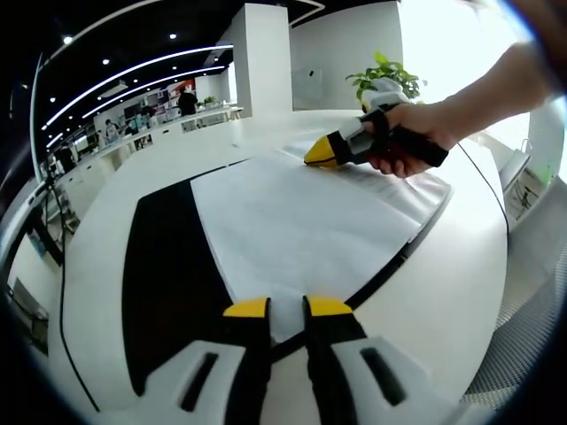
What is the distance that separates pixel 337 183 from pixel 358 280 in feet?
0.463

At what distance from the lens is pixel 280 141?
18.17 inches

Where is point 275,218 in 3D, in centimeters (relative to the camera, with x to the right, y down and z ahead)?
(-1.1, 0.6, 19.6)

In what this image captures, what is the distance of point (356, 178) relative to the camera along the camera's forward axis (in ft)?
0.808

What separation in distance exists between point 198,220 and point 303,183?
0.141 metres

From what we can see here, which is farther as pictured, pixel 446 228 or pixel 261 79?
pixel 261 79

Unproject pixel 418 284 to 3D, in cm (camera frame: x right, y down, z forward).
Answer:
(11.2, 6.1, 12.0)

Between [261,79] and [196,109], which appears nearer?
[261,79]

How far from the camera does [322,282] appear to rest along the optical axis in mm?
131

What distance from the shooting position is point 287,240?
0.169m

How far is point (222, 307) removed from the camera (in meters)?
0.119

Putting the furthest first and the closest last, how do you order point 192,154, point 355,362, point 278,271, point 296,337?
point 192,154 → point 278,271 → point 296,337 → point 355,362

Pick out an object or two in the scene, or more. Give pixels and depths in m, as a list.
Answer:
- white column [265, 53]: 2.038 m
- potted plant [386, 73]: 0.591 m

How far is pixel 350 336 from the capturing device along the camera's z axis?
0.216 feet

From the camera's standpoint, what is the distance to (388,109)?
0.193 meters

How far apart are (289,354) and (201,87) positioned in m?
7.145

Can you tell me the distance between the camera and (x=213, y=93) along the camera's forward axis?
522.5 centimetres

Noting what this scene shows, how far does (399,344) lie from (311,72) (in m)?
3.663
